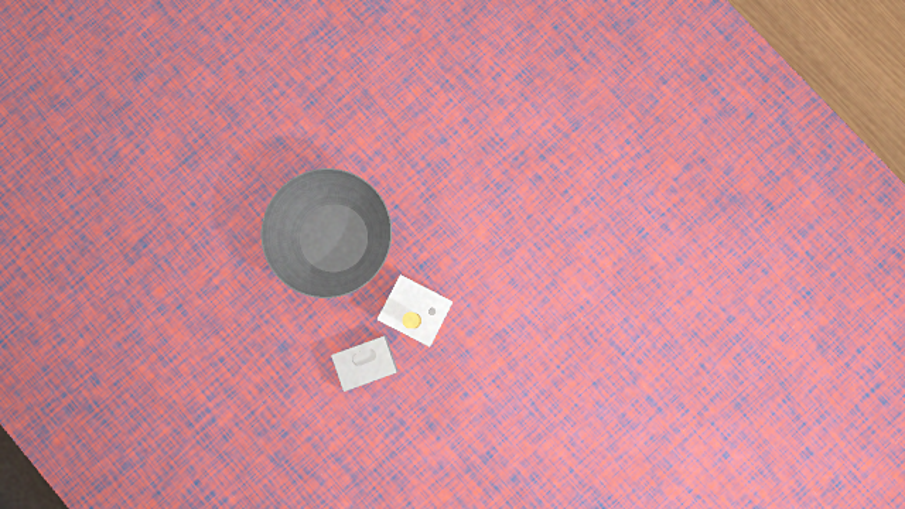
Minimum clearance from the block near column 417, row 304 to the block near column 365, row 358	14 millimetres
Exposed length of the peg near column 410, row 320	63 millimetres
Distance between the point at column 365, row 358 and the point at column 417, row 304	92 millimetres
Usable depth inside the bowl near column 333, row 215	51 millimetres
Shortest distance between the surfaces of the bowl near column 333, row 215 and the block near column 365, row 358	65 millimetres
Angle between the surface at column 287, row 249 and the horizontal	53°
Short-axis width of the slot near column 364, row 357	15 millimetres
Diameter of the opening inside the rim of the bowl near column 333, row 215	151 millimetres
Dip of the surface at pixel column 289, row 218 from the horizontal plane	53°
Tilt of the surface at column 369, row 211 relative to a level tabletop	53°
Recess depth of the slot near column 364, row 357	7 millimetres
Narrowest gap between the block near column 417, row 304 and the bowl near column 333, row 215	26 millimetres
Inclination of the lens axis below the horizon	84°
